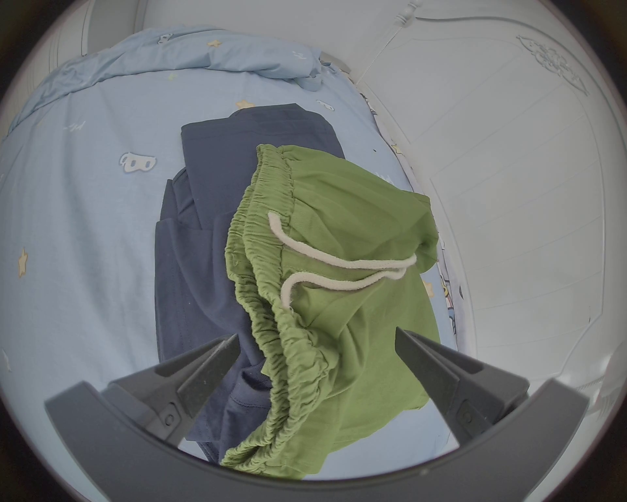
* **pixel 459,272 distance from viewpoint:** 301 millimetres.
* **more distant of pixel 269,261 / pixel 445,317:** Pixel 445,317.
* **measured depth of pixel 452,253:** 319 millimetres.
* **pixel 321,117 or pixel 231,298 nearer camera:** Pixel 231,298.
* **range pixel 459,272 to pixel 445,317:** 108 millimetres.
* **measured depth of pixel 241,227:** 114 millimetres.
